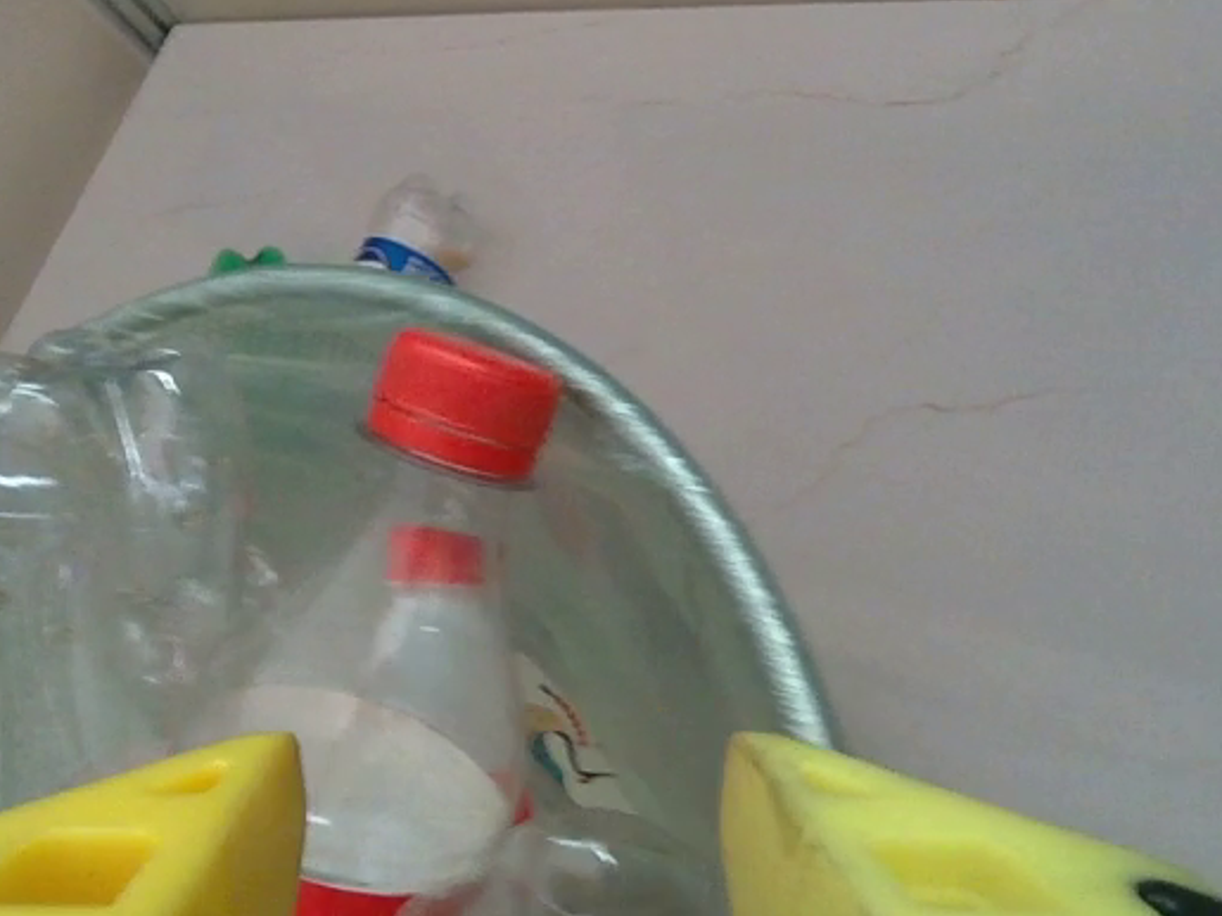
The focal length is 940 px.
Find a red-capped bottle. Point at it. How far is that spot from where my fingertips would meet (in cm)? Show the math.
Where the fingertips would meet: at (514, 779), depth ≈ 9.4 cm
Red-capped bottle: at (461, 406), depth ≈ 14.4 cm
Ahead = object depth − fingertip depth = 14.4 − 9.4 = 5.0 cm
Right of the fingertips ≈ -0.7 cm
Down from the fingertips ≈ -4.0 cm
Total distance = √(ahead² + right² + down²) = √(5.0² + (-0.7)² + (-4.0)²) = 6.4 cm
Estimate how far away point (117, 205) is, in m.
0.72
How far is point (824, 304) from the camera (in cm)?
44.9
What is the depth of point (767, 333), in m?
0.46
